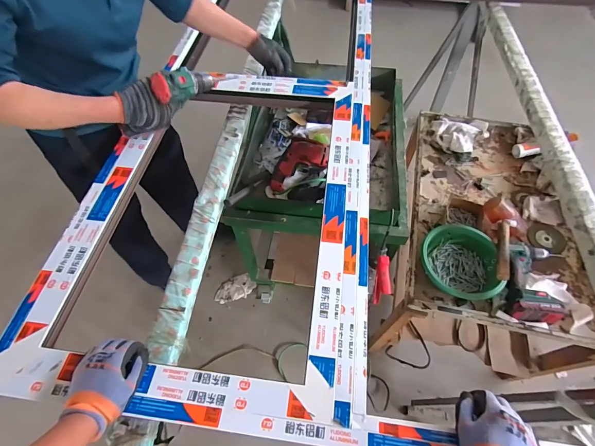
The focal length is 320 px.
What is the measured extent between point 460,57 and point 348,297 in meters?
1.77

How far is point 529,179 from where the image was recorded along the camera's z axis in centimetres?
114.7

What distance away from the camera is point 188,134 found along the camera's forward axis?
1427 millimetres

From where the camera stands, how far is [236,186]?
37.17 inches

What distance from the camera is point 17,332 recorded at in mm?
575

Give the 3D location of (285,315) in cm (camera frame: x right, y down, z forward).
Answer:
(-5.4, 43.5, 150.8)

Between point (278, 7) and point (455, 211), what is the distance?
1.12m

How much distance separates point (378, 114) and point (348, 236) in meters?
0.72

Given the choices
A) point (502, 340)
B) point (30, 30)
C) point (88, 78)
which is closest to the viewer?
point (30, 30)

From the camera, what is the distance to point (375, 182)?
104.2 centimetres

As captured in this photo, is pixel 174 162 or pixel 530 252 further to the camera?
pixel 174 162

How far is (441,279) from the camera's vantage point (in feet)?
3.04

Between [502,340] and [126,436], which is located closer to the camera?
[126,436]

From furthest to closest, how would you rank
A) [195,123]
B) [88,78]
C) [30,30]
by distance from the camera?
[195,123] → [88,78] → [30,30]

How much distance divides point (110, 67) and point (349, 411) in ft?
2.89

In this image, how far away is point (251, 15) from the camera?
1.52 metres

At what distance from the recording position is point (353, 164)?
78.2 cm

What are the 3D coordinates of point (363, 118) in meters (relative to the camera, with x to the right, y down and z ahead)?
(0.178, -0.282, 0.868)

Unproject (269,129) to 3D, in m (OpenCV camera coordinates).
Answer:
(-0.101, -0.343, 1.183)

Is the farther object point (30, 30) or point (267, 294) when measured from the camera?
point (267, 294)

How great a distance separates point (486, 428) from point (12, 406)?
2.02 metres

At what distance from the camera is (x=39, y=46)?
2.018 ft

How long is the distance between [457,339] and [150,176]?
50.83 inches
